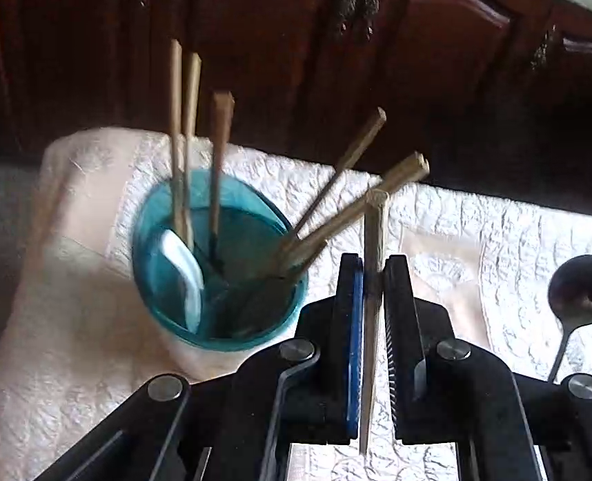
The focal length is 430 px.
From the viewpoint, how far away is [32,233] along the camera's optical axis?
400 mm

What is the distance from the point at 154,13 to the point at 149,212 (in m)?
0.626

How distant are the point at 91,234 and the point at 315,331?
348 mm

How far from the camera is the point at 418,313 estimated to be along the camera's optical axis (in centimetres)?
9.7

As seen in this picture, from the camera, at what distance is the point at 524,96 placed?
84.8 centimetres

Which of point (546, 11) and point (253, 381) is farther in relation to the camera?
point (546, 11)

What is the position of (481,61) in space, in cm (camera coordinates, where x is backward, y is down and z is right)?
(-78.3, -37.6, 39.0)

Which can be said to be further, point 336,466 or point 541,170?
point 541,170

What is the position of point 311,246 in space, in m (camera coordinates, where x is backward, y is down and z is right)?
(-0.280, 0.004, 0.010)

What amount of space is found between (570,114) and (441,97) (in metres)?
0.373

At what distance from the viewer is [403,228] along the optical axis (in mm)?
445

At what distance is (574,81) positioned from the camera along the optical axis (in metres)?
0.800

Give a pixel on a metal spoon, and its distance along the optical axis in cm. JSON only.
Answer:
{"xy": [573, 303], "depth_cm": 18.4}

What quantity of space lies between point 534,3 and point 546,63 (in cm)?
16.2

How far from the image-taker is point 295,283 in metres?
0.294

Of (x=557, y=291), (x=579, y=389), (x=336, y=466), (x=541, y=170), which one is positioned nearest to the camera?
(x=579, y=389)

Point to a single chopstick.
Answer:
(372, 303)

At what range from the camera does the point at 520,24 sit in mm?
703

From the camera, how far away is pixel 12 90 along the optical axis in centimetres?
83.5
